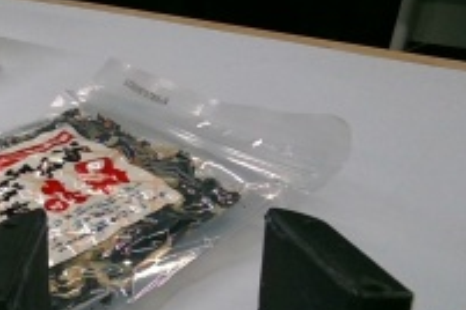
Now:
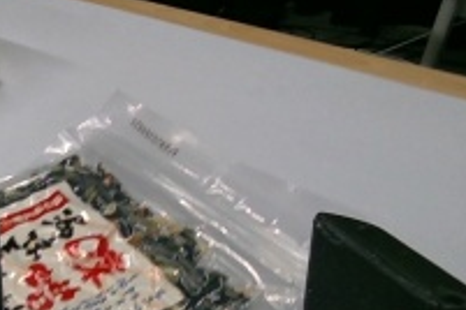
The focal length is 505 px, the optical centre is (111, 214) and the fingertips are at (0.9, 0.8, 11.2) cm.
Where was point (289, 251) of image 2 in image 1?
[273, 158]
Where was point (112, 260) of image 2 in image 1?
[117, 175]
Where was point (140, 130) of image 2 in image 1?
[132, 88]
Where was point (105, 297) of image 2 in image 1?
[114, 199]
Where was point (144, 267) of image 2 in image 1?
[146, 178]
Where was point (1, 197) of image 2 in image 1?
[13, 139]
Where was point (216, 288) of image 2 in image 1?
[211, 188]
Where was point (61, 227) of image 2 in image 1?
[70, 155]
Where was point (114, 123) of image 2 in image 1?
[108, 85]
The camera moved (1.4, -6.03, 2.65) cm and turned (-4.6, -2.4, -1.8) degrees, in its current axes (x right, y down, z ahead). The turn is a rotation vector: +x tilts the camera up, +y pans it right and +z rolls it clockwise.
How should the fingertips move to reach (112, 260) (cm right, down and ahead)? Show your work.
Match in image 1: (117, 175)
Lens distortion: small
Without the rotation = (117, 175) rotated by (4.6, 2.4, 1.8) degrees = (140, 134)
Parallax in y = 134 - 260 = -126 px
Pixels from centre = 134 - 214 = -80 px
Depth = (focal length · move down - pixels from centre · move ahead) / parallax = (505 · (-6.03) - (-80) · 2.65) / (-126) = (-3045.15 - (-212)) / (-126) = -2833.15 / (-126) = 22.5 cm
Right of the camera = (x - centre x) · depth / focal length = (112 - 111) · 22.5 / 505 = 0.0 cm
Down from the camera = (y - centre y) · depth / focal length = (260 - 214) · 22.5 / 505 = 2.0 cm
From the fingertips = (right, down, depth) - fingertips = (0.0, 2.0, 22.5) - (0.9, 0.8, 11.2) = (-0.9, 1.2, 11.3) cm
Would closing now pinch that exact spot? no
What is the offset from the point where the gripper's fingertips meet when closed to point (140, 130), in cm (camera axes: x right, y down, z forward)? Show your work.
Match in image 1: (132, 88)
Lens distortion: small
Without the rotation = (132, 88) rotated by (4.6, 2.4, 1.8) degrees = (159, 45)
Parallax in y = 45 - 130 = -85 px
Pixels from centre = 45 - 214 = -169 px
Depth = (focal length · move down - pixels from centre · move ahead) / parallax = (505 · (-6.03) - (-169) · 2.65) / (-85) = (-3045.15 - (-447.85)) / (-85) = -2597.3 / (-85) = 30.6 cm
Right of the camera = (x - centre x) · depth / focal length = (140 - 111) · 30.6 / 505 = 1.8 cm
Down from the camera = (y - centre y) · depth / focal length = (130 - 214) · 30.6 / 505 = -5.1 cm
From the fingertips = (right, down, depth) - fingertips = (1.8, -5.1, 30.6) - (0.9, 0.8, 11.2) = (0.9, -5.9, 19.4) cm
Would closing now pinch that exact spot? no
